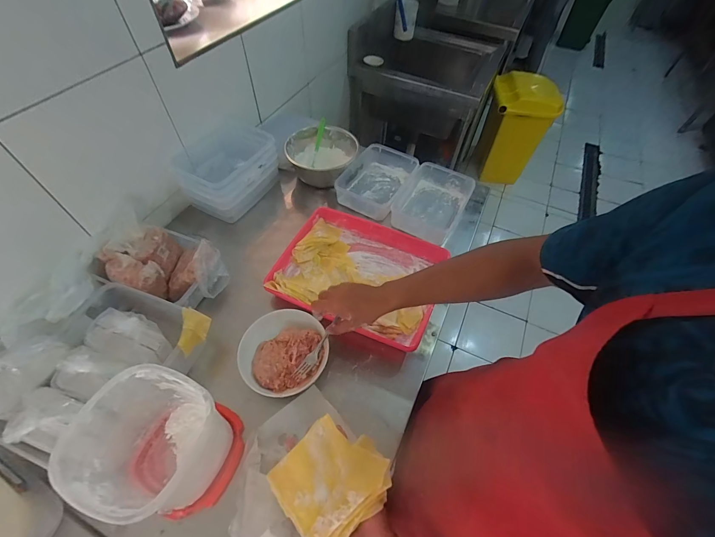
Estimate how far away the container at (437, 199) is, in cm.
89.4
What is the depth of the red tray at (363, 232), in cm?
75.0
